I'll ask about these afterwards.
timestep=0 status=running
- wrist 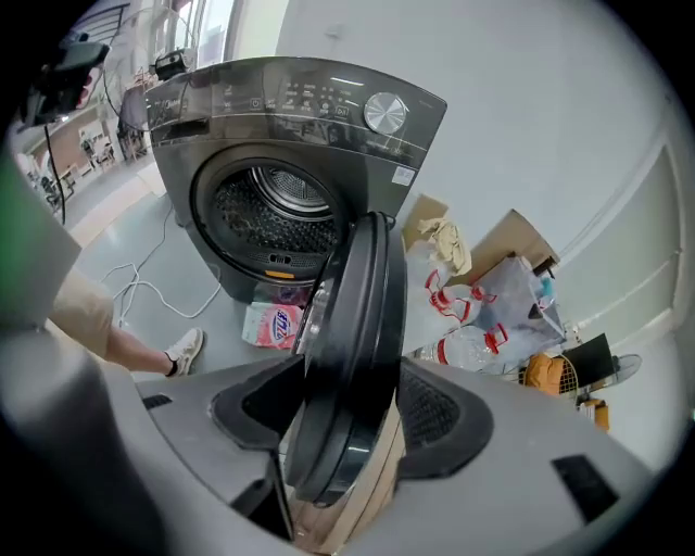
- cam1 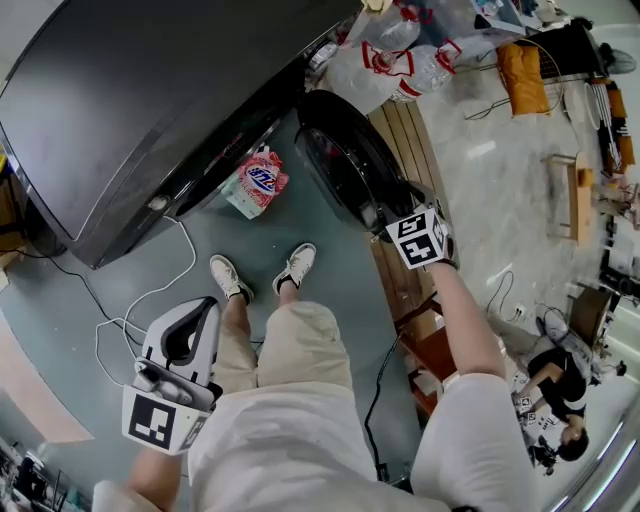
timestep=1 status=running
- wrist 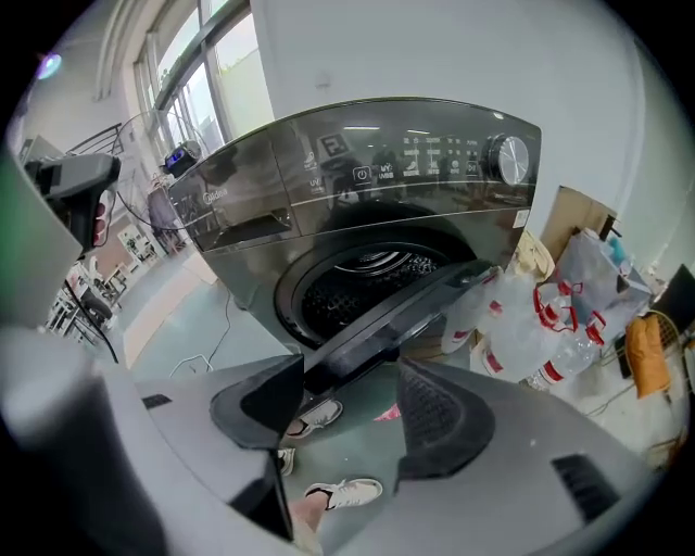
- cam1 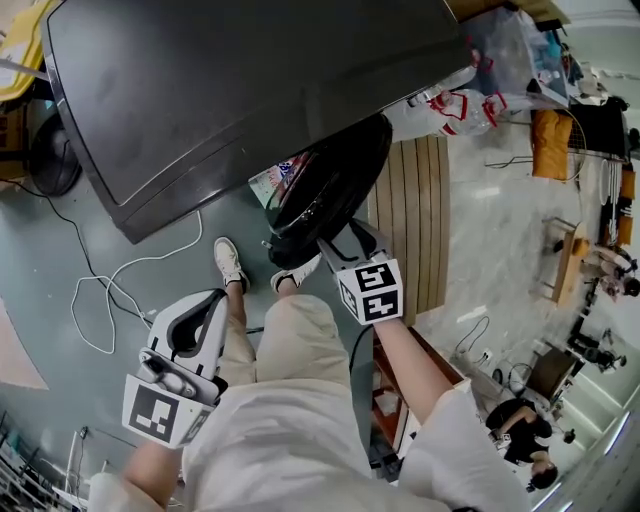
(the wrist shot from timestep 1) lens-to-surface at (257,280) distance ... 279 millimetres.
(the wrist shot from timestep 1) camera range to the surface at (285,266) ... 256 millimetres.
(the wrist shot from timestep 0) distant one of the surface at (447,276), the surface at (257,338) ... The surface at (447,276).
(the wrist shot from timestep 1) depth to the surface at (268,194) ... 178 millimetres.
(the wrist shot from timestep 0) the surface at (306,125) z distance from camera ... 203 millimetres.
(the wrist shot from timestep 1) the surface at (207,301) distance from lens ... 1258 millimetres.
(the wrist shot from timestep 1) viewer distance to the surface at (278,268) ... 259 millimetres.
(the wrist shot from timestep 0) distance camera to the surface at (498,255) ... 923 millimetres.
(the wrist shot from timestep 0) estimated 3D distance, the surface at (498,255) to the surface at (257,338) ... 1530 millimetres.
